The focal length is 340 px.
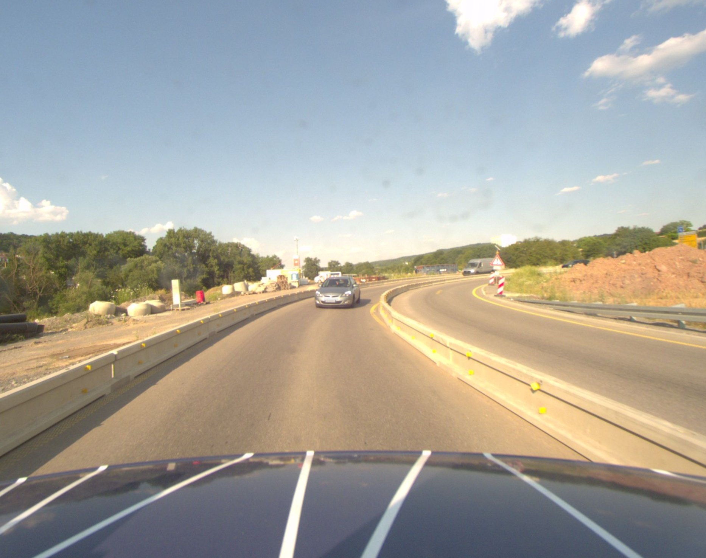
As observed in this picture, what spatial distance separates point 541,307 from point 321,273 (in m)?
56.7

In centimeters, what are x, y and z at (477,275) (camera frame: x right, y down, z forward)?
(1535, -51, 4642)

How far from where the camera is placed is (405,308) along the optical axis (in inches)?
657

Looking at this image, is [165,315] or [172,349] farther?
[165,315]

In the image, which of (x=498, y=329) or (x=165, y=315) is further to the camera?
(x=165, y=315)

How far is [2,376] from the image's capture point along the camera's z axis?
6.92 m

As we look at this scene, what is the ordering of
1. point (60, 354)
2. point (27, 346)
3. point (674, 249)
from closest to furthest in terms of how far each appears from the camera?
1. point (60, 354)
2. point (27, 346)
3. point (674, 249)

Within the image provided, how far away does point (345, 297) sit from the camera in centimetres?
1593

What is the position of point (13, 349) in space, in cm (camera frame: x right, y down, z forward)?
(-1158, 240, 1030)

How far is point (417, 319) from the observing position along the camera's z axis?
13.0m

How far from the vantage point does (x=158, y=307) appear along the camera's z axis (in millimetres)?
19721

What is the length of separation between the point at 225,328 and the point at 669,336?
11.0 m

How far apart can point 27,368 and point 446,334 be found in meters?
10.9

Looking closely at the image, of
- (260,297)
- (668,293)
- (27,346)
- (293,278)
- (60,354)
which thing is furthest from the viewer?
(293,278)

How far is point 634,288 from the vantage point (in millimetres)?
22140

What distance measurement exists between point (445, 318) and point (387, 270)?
3109 cm

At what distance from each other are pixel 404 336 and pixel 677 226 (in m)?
62.2

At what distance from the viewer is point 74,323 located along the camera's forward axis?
49.5 ft

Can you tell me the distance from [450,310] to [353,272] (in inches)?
2291

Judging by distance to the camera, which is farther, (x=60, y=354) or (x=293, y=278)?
(x=293, y=278)

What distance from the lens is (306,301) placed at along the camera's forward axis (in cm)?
2039

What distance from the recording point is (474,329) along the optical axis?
1079 centimetres

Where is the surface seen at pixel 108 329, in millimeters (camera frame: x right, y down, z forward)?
(-10855, 2228, 13899)
